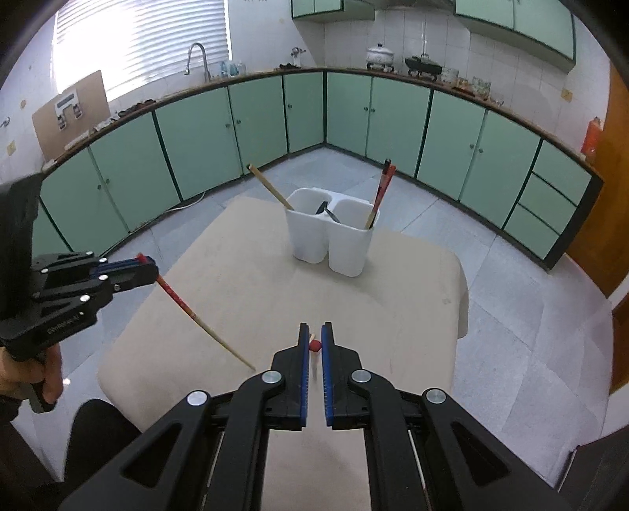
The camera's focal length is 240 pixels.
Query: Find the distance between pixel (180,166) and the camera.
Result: roughly 127.7 centimeters
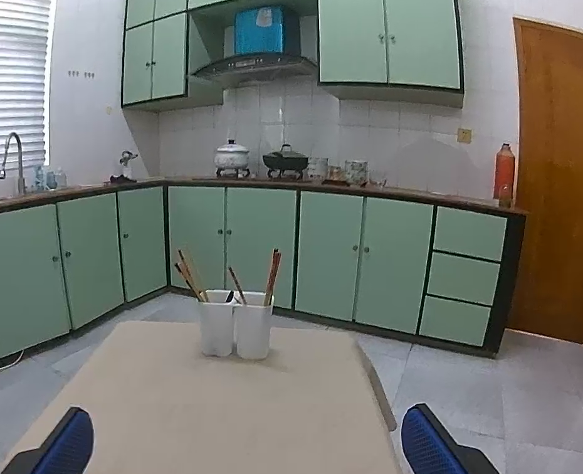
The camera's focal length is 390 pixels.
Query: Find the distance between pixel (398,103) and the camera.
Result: roughly 232.0 centimeters
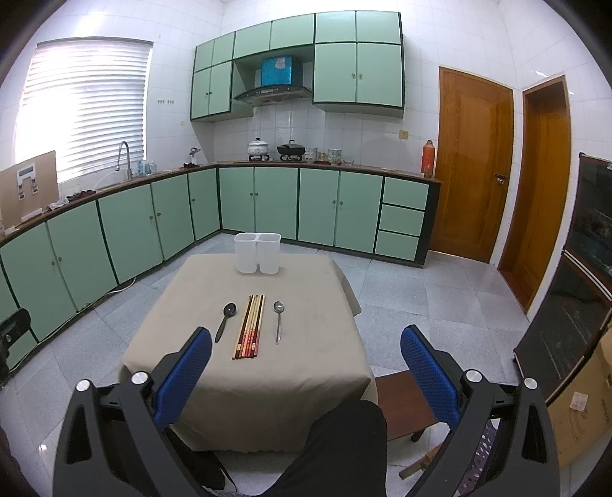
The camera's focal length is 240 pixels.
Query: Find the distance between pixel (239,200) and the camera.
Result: roughly 232.1 centimeters
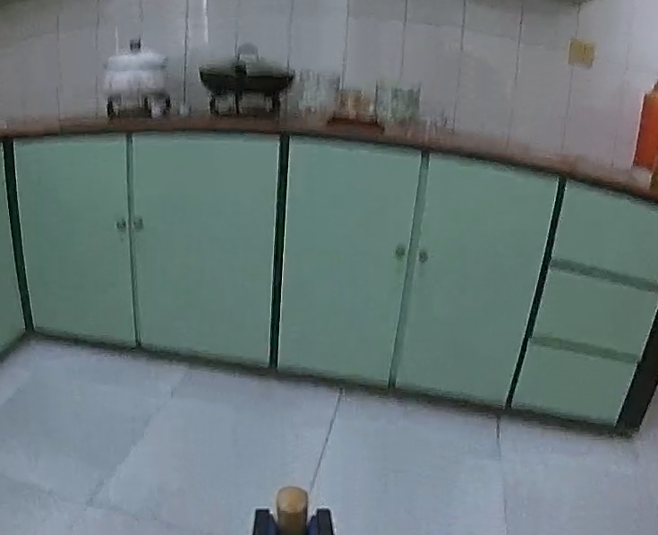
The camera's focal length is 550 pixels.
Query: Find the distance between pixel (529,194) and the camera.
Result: roughly 138.6 centimeters
